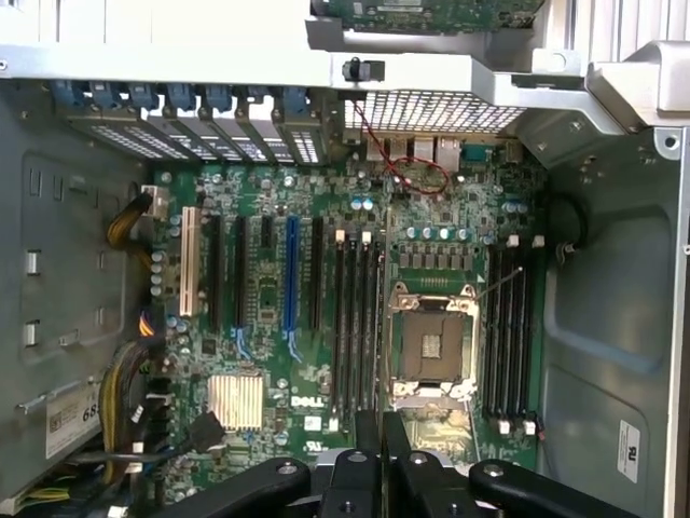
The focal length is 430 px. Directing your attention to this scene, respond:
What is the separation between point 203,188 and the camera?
0.338 m

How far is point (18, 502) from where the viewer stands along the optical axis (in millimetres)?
274

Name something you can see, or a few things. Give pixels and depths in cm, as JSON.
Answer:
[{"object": "socket", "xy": [431, 345], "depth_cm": 34.9}]

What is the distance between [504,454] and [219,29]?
1.427 feet

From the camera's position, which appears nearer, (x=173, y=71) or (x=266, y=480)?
(x=266, y=480)

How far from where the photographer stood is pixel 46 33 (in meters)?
0.361

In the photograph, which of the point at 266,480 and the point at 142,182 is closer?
the point at 266,480

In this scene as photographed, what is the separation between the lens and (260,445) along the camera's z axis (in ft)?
1.152

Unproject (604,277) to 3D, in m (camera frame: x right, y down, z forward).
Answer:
(0.166, 0.009, 0.269)

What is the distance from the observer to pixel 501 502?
87mm

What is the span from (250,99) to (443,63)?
10.7 centimetres

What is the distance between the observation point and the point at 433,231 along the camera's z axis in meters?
0.348

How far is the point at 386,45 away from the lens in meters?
0.356

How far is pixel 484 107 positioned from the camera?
10.06 inches

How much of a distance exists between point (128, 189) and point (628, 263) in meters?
0.344

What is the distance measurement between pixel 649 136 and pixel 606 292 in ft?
0.339

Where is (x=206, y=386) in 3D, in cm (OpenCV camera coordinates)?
(-11.4, 10.2, 35.0)
